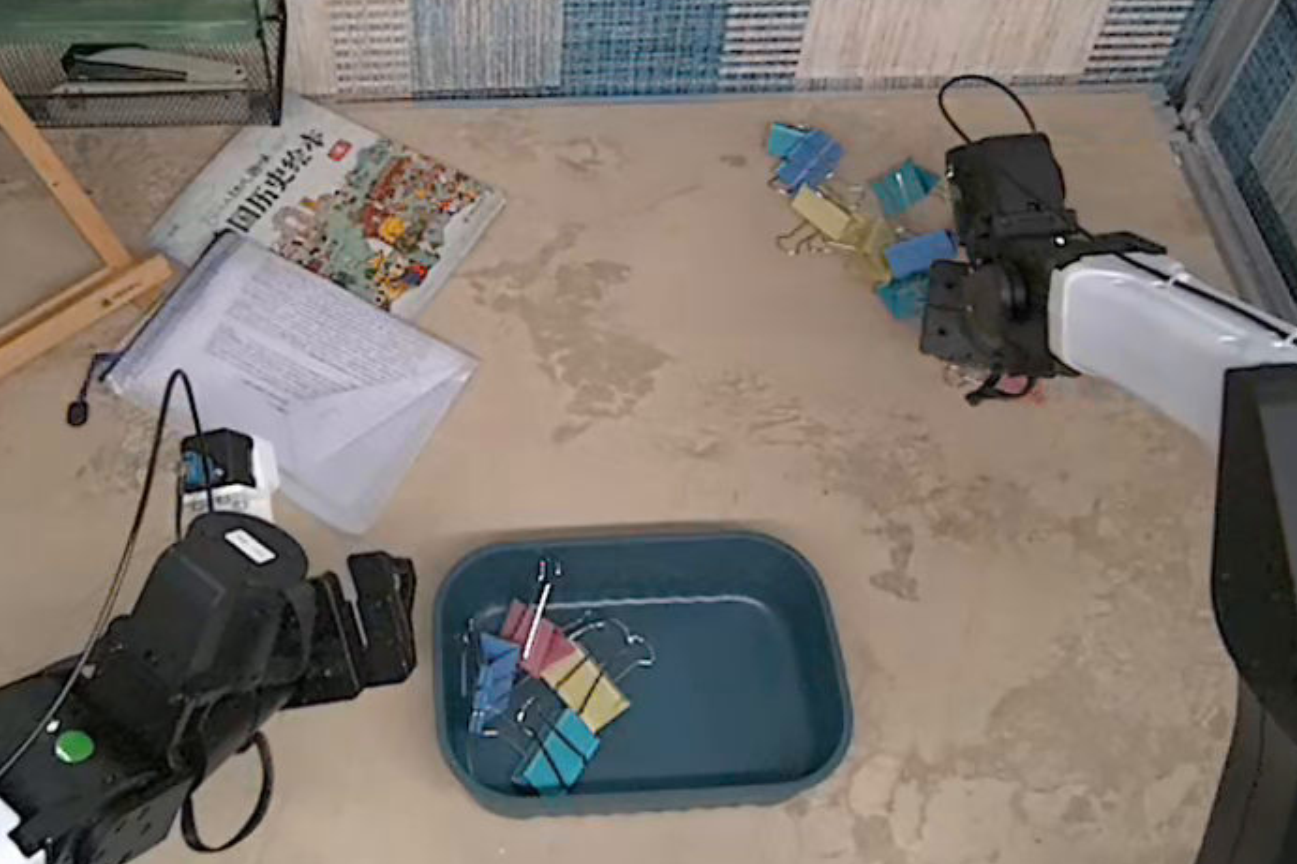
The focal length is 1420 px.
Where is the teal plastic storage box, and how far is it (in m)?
(758, 716), 0.893 m
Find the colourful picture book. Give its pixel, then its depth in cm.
(388, 218), 113.9 cm
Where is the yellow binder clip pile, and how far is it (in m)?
(821, 223), 1.133 m
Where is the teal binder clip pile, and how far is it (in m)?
(908, 182), 1.106 m
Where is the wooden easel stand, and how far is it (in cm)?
(128, 282), 105.0 cm
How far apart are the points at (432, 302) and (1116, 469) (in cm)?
50.6
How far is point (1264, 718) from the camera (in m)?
0.58
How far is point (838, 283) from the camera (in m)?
1.11
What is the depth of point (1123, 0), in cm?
119.8
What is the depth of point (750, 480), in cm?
100.2
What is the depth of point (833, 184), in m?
1.16
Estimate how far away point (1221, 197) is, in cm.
121.5
